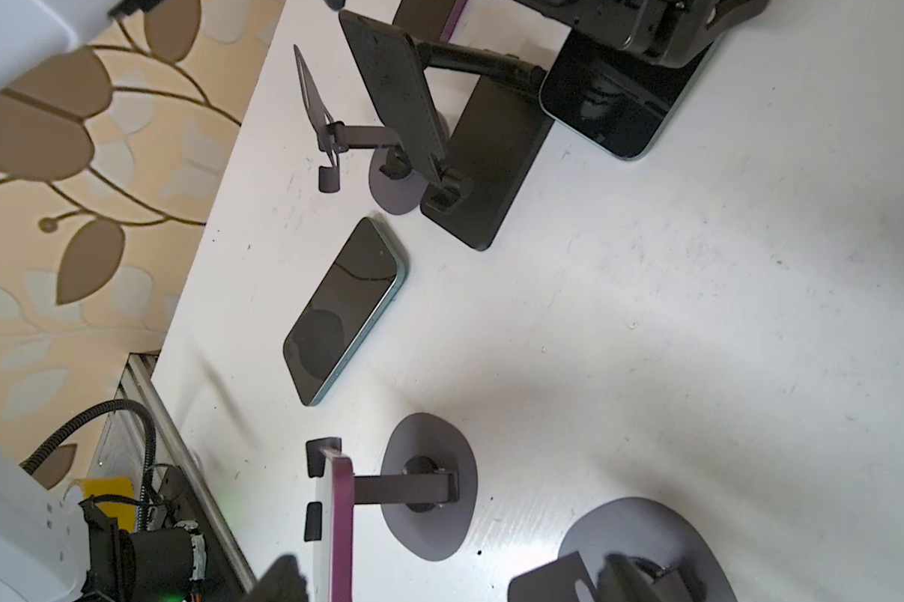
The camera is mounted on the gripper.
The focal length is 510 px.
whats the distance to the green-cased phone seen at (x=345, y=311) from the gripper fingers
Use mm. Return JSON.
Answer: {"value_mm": 320}
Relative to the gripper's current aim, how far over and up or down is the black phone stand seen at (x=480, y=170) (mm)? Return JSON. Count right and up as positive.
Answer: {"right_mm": 21, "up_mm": 8}
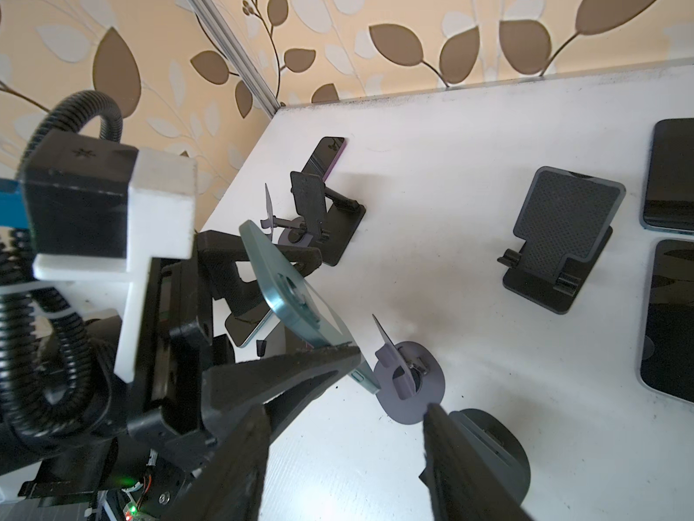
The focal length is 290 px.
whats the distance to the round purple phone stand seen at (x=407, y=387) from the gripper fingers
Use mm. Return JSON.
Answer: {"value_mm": 273}
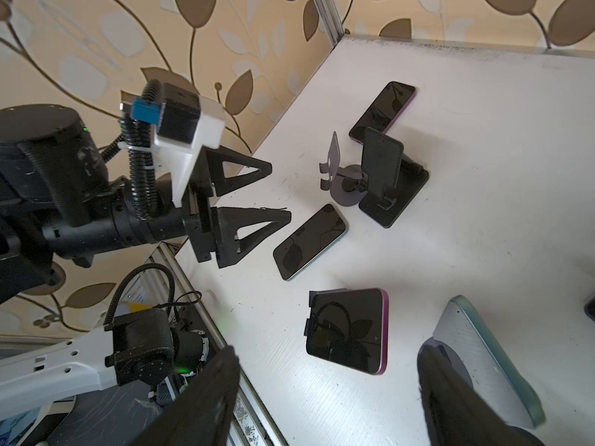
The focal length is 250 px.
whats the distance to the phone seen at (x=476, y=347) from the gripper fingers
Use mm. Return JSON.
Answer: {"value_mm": 123}
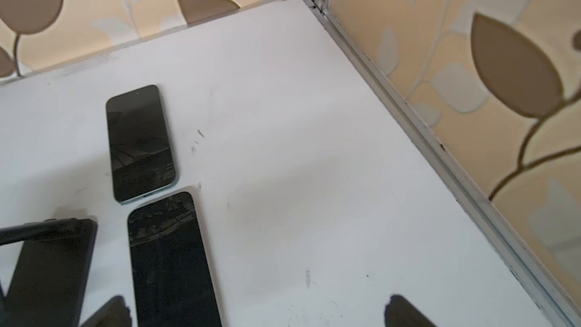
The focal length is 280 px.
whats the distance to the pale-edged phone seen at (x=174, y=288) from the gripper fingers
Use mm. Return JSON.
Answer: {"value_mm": 191}
